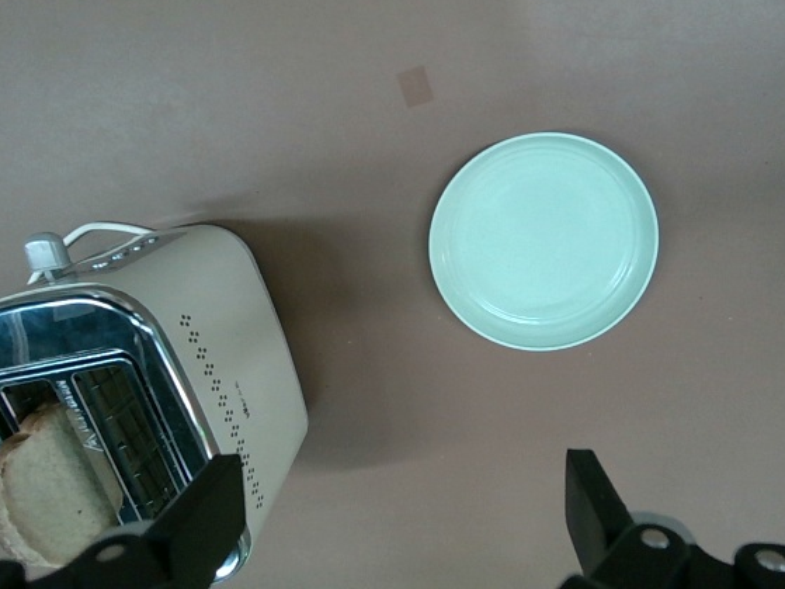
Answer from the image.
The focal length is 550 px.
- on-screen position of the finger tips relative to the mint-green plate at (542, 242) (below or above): below
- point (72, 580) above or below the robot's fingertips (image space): below
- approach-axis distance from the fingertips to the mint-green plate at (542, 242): 33.4 centimetres
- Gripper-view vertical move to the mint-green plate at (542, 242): up
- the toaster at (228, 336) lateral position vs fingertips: left: 15.7 centimetres
